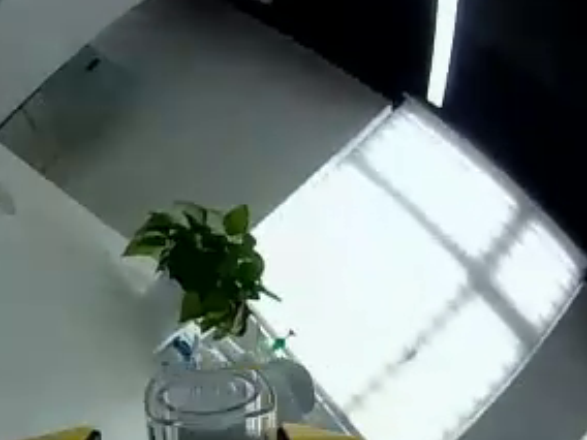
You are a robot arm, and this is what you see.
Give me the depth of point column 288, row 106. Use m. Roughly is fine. 3.0 m
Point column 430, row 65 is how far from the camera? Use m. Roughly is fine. 2.3 m
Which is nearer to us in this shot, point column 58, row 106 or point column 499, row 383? point column 499, row 383
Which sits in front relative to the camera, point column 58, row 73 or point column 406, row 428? point column 406, row 428
